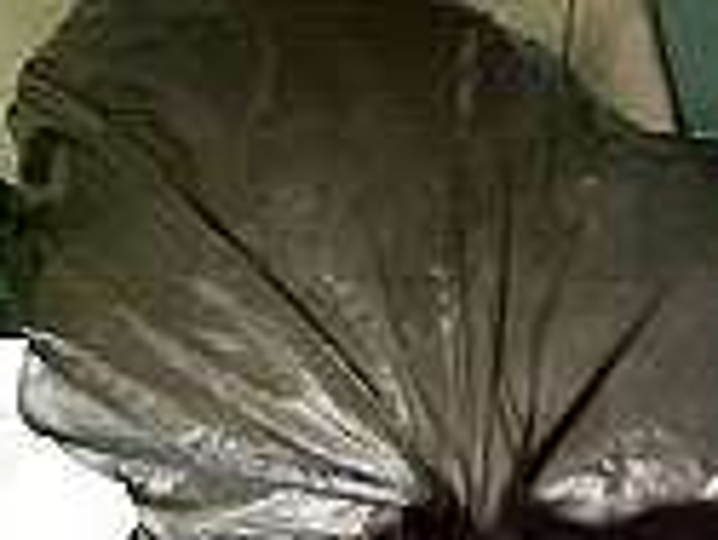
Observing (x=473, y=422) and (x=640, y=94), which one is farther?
(x=640, y=94)

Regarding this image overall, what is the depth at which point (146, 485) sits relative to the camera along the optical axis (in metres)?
0.161

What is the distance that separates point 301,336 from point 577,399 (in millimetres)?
74

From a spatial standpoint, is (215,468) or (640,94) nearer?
(215,468)

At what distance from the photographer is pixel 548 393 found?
135 mm

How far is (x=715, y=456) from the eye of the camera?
5.56 inches

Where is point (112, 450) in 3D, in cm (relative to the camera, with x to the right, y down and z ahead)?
(-7.4, 5.4, 15.7)

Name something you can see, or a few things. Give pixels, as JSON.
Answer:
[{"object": "dark trash bag", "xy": [313, 244]}]

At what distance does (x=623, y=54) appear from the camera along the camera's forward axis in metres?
0.758

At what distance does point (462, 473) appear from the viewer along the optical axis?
131 mm

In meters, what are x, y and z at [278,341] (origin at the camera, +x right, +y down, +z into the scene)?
(-0.021, 0.019, 0.138)

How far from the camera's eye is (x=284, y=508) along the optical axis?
145 millimetres

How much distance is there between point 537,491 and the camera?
133 mm

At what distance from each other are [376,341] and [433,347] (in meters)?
0.015

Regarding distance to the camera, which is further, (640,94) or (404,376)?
(640,94)

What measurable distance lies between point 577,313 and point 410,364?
47mm

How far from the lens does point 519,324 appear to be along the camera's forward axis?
136 millimetres

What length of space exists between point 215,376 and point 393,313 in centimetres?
5.2
